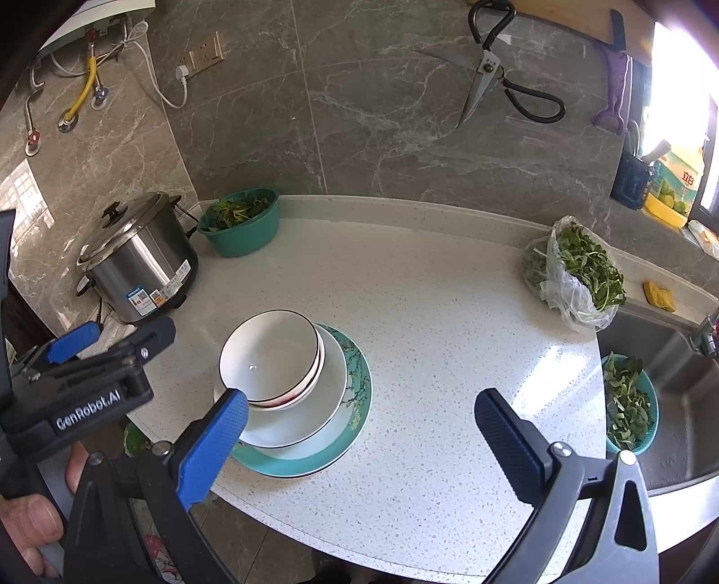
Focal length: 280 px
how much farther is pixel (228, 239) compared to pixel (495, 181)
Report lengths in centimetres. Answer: 9.6 cm.
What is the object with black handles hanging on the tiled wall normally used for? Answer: It is a pair of scissors, which is normally used for cutting.
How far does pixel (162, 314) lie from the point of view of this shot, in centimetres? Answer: 46.2 cm.
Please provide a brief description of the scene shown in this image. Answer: The image shows a kitchen counter with stacked bowls and plates, a metallic cooking pot and containers of leafy greens beside a sink, with black and blue gripper jaws in the foreground.
